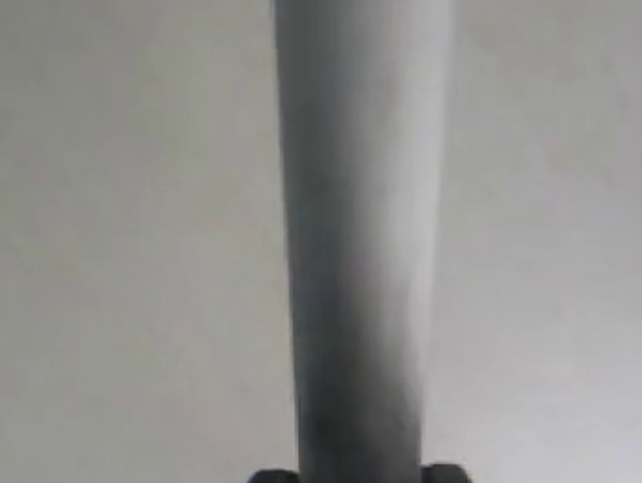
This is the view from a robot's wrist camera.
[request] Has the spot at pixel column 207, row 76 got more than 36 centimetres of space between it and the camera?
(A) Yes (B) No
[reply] B
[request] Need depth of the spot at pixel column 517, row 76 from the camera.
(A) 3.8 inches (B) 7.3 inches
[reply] B
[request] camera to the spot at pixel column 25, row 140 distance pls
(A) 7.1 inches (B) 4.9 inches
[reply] A
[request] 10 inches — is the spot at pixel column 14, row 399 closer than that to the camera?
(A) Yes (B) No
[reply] A
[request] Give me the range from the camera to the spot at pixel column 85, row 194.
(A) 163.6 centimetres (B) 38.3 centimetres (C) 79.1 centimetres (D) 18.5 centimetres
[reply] D
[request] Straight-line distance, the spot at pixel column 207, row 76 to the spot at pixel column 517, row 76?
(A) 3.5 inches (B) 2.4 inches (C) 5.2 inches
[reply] B
